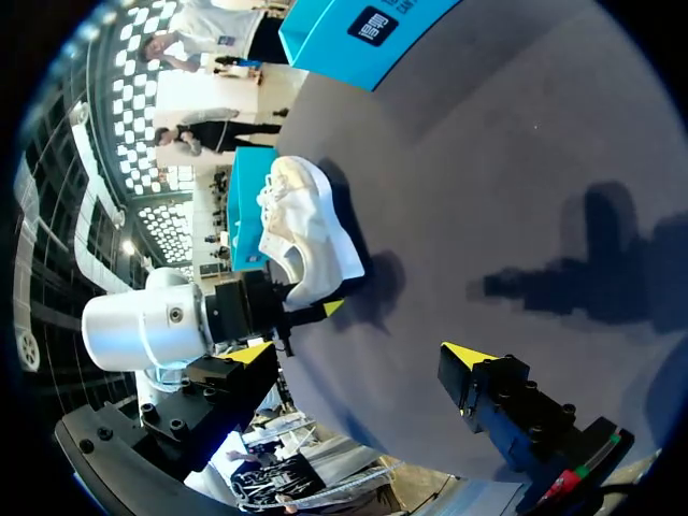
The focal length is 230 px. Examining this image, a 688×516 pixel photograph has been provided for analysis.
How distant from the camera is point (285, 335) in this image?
256mm

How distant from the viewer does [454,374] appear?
8.7 cm

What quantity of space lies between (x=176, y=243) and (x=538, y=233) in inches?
319.02

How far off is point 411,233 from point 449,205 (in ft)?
0.216

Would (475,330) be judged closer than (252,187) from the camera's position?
Yes

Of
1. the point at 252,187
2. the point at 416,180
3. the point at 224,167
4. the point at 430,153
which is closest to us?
the point at 430,153

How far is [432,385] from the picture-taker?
270 mm

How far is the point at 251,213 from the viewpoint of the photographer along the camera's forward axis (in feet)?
1.777

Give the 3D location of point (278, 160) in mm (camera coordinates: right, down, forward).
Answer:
(-146, -189, 364)

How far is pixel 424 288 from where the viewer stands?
273 mm

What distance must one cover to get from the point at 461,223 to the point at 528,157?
0.103 m

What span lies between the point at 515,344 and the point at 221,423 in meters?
0.243

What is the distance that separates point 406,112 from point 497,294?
9.92 inches

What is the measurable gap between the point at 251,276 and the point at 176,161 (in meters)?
6.689

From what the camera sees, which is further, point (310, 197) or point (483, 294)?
point (310, 197)

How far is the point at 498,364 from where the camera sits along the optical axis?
0.069 m

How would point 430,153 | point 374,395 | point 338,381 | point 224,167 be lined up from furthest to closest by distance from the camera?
point 224,167
point 338,381
point 374,395
point 430,153

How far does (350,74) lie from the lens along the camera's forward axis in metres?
0.249

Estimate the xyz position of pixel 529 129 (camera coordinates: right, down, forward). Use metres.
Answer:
(0.160, -0.127, 0.138)

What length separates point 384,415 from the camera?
0.362 metres

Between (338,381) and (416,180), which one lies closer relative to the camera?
(416,180)

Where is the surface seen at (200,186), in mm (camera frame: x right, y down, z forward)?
(-4997, -2448, 5537)

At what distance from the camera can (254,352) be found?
0.092 meters
